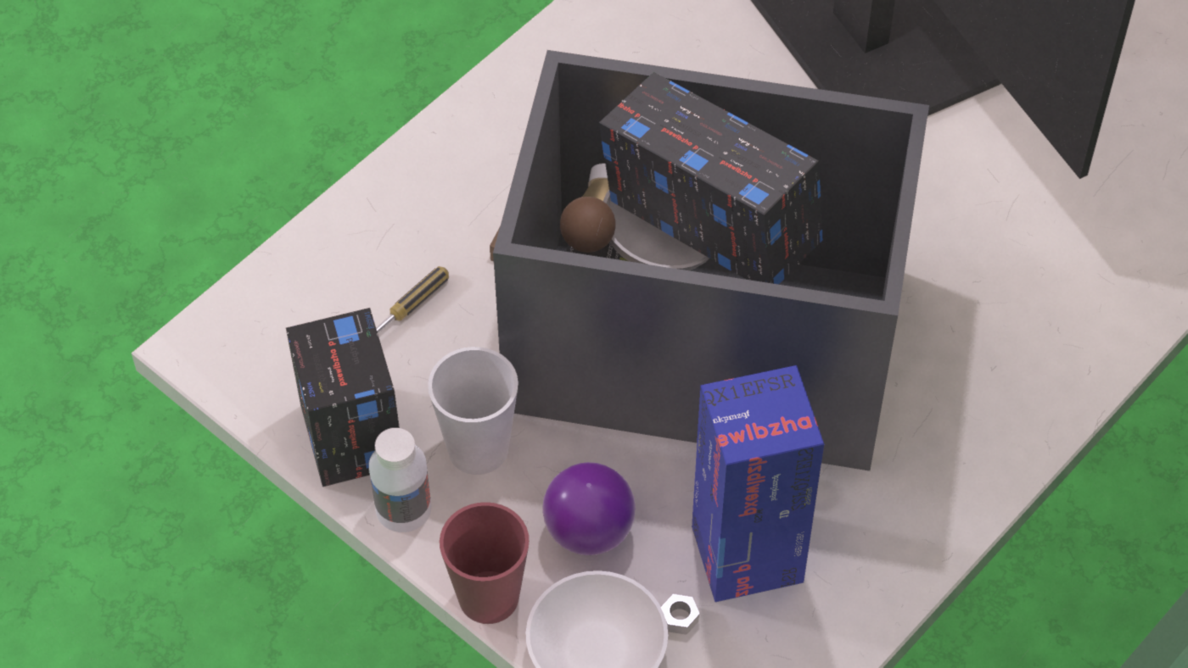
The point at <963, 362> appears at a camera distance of 1.99 meters.
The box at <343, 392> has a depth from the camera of 1.84 meters.
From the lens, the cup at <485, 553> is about 1.86 meters away.
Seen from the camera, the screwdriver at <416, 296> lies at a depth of 2.01 meters.
